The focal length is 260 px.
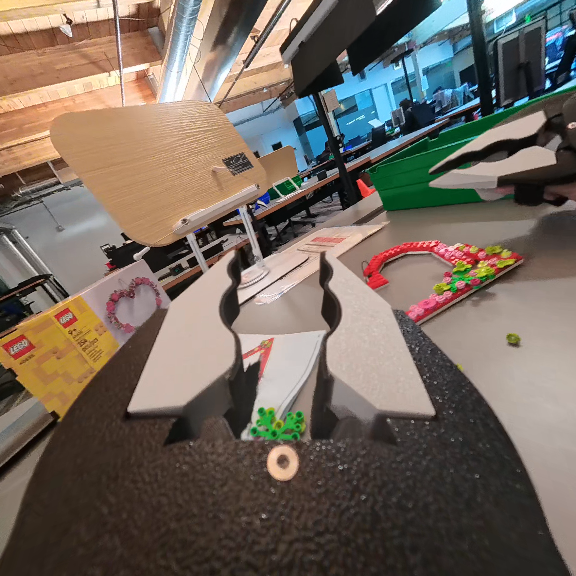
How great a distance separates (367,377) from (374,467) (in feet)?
0.076

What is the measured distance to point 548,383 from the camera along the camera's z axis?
164 millimetres

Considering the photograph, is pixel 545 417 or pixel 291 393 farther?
pixel 291 393

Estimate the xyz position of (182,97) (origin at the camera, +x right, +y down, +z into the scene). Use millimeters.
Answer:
(-1879, -3369, 4487)

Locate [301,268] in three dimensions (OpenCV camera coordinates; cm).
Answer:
(2.5, -3.8, 50.4)

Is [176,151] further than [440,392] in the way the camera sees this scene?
Yes

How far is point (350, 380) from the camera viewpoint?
7.0cm

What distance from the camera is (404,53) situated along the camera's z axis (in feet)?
15.104

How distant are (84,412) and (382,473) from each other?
0.066 m

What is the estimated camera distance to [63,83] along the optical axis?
10.707 ft

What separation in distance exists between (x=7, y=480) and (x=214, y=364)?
16.46 inches

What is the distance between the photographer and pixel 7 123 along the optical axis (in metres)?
3.801

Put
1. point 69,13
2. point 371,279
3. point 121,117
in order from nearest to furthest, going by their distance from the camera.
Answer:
point 371,279, point 121,117, point 69,13

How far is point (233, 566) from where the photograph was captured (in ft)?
0.130

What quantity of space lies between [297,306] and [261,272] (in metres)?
0.193

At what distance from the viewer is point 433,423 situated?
0.063 meters

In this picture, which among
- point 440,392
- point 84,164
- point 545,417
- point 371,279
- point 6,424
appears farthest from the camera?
point 6,424

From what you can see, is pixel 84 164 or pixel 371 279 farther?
pixel 84 164

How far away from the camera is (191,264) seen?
5.470ft

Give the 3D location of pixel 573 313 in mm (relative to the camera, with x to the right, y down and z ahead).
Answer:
(206, 18, 197)

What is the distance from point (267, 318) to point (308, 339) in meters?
0.106

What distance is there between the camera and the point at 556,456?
13.5 cm

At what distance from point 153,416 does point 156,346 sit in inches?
0.86
